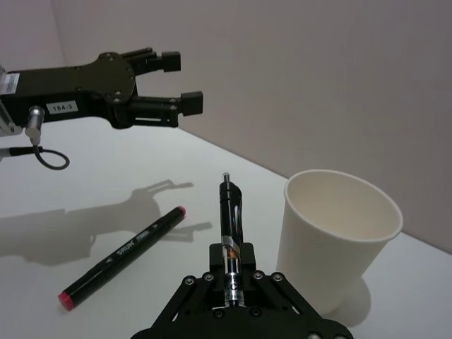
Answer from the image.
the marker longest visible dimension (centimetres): 15.5
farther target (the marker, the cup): marker
